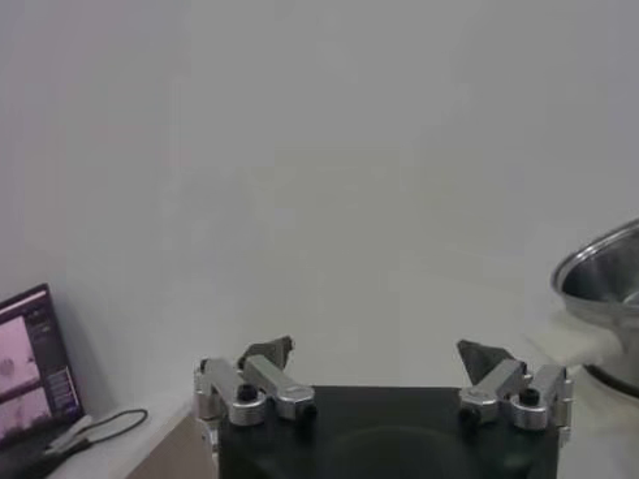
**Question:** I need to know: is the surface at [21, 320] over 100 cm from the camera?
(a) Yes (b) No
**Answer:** b

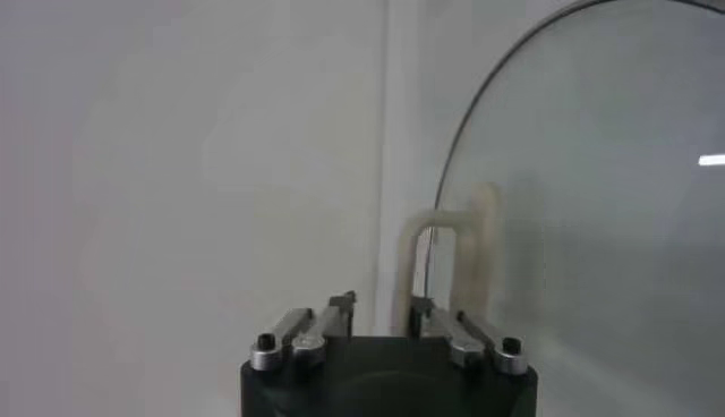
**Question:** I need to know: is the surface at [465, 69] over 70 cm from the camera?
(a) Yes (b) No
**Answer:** b

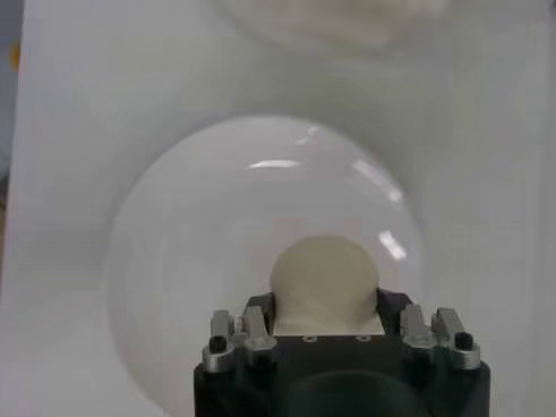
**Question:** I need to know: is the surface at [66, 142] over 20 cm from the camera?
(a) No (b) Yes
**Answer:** b

